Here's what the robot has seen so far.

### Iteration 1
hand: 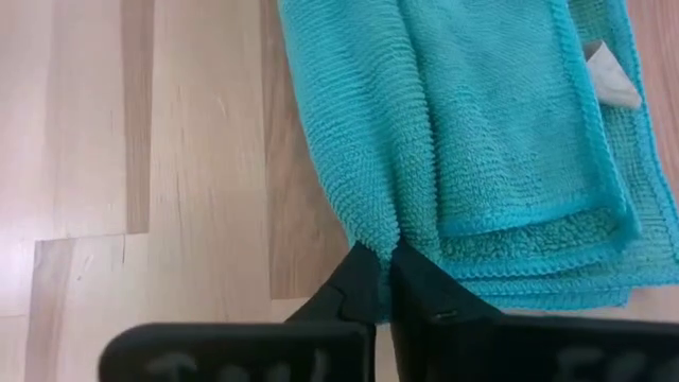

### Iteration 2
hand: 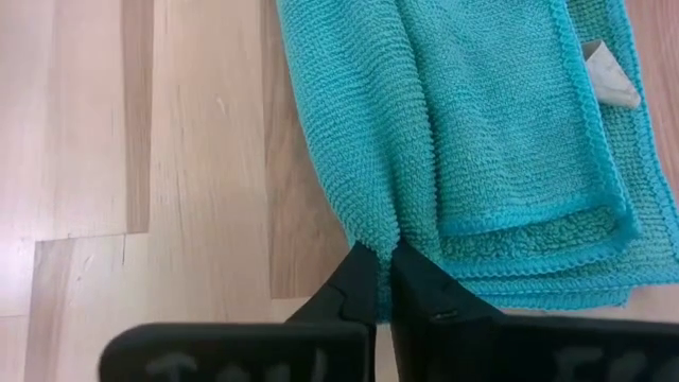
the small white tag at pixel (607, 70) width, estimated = 1 cm.
